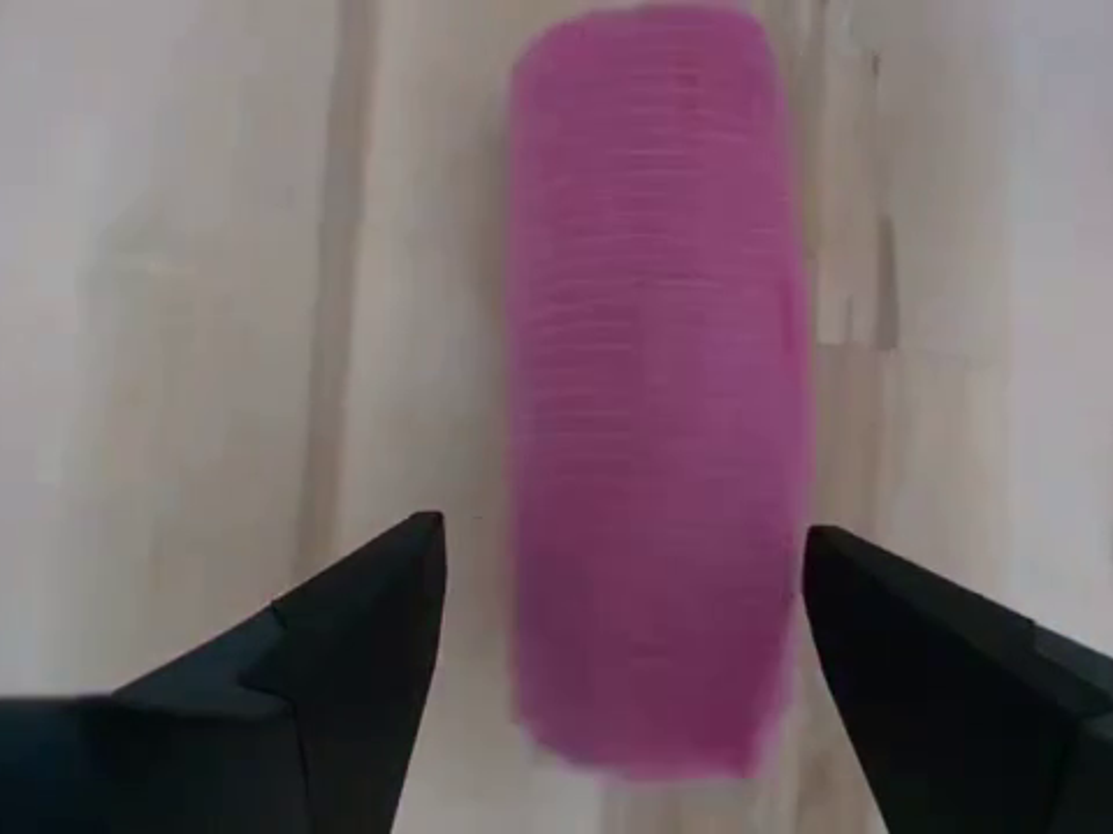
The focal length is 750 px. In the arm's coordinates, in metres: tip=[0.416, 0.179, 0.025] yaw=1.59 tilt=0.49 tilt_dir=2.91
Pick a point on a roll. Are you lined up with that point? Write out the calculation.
Roll: at (655, 374)
Where the gripper would land: (633, 548)
Gap right in the image ≈ 0.001 m
Gap up in the image ≈ 0.025 m
Image right, in the arm's axes = (cos(yaw), sin(yaw)) = (cos(1.59), sin(1.59)) = (-0.019, 1.000)
Image up, in the arm's axes = (-sin(yaw), cos(yaw)) = (-1.000, -0.019)
Move = gap right * image right + gap up * image up = 0.001 * (-0.019, 1.000) + 0.025 * (-1.000, -0.019) = (-0.025, 0.001) m
Target = tip + move = (0.416, 0.179) + (-0.025, 0.001) = (0.391, 0.180) m
Length of the move = sqrt((-0.025)^2 + 0.001^2) = 0.025 m
Lined up (within 0.02 m)? 0.025 >= 0.02, so no
